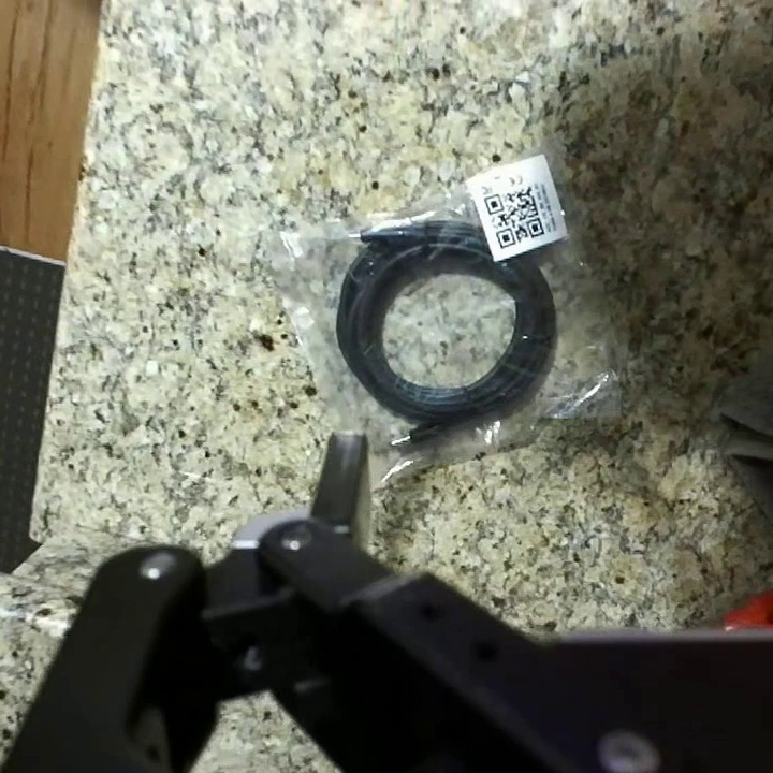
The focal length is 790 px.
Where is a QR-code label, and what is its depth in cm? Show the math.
Pixel: (513, 191)
Opposite edges: (504, 165), (533, 248)
Apparent size = √((533 − 504)² + (248 − 165)²) = 88 px
Actual size ≈ 5.1 cm
Depth = focal length × actual size ÷ apparent size = 790 × 5.1 ÷ 88 = 45.8 cm
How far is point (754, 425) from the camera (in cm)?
48.1
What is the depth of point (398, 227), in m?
0.465
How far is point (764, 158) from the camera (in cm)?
47.7
